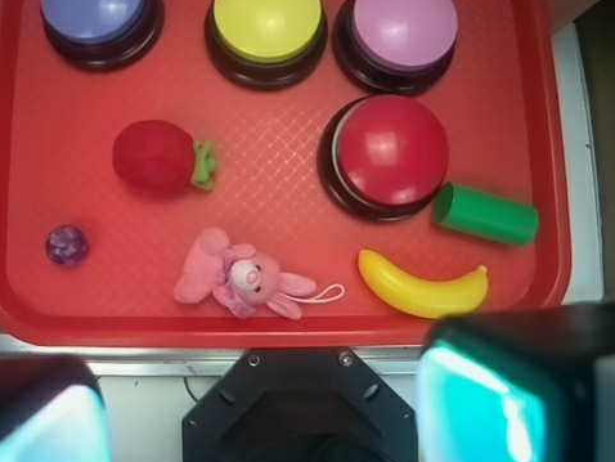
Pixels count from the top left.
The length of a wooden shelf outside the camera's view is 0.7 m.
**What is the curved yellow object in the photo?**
A toy banana

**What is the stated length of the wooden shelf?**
The stated length of the wooden shelf is 0.7 m.

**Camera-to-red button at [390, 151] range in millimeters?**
260 millimeters.

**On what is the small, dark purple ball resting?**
The red tray

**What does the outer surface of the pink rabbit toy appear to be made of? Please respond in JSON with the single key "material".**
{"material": "fabric"}

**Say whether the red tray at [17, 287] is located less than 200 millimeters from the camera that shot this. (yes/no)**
No.

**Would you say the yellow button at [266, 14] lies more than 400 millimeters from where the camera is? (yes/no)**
No.

